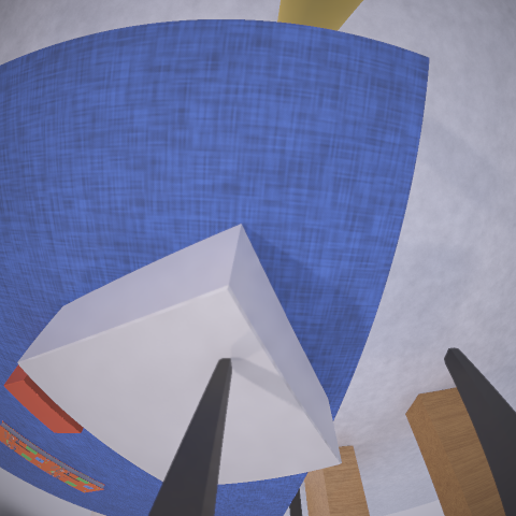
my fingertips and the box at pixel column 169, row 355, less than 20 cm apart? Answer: Yep
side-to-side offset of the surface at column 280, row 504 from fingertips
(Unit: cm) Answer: Left 2.2 cm
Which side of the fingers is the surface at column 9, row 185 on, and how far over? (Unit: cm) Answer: Left 18.7 cm
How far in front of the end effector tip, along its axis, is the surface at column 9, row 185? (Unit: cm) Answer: 5.3 cm
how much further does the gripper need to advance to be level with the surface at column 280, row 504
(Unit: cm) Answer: 5.6 cm
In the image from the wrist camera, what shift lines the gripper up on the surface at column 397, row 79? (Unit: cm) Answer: Right 3.0 cm, then up 10.2 cm
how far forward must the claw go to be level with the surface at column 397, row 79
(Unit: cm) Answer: 6.4 cm
